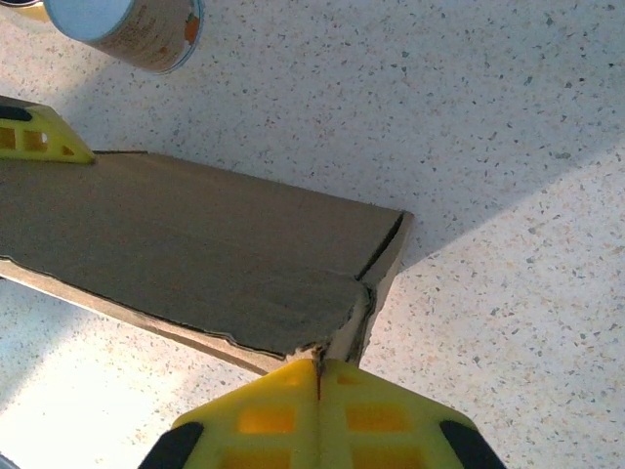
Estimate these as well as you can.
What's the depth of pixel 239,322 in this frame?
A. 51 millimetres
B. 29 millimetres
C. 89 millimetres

C

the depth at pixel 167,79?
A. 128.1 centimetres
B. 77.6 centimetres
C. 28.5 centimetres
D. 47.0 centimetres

C

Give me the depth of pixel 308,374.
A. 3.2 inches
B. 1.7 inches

A

